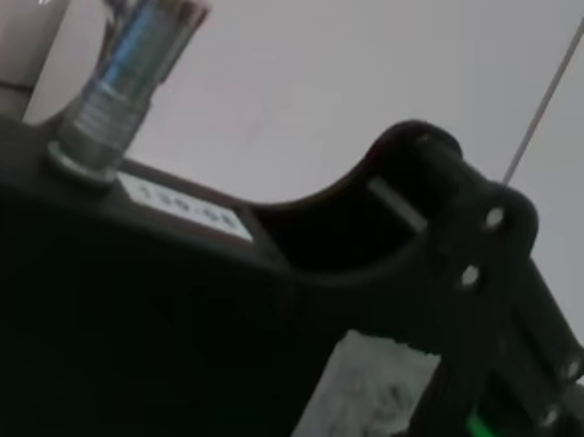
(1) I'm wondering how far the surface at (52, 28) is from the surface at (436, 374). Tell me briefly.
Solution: Straight line: 26.0 inches.
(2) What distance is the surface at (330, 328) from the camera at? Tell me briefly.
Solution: 5.6 inches.
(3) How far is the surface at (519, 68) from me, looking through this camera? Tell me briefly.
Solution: I'd say 19.7 inches.
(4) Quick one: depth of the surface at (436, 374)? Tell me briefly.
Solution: Estimated at 6.0 inches.
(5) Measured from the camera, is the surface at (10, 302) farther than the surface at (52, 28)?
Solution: no
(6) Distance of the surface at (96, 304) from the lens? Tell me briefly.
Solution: The surface at (96, 304) sits about 5.0 inches away.
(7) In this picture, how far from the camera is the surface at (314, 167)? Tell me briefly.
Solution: I'd estimate 23.2 inches.
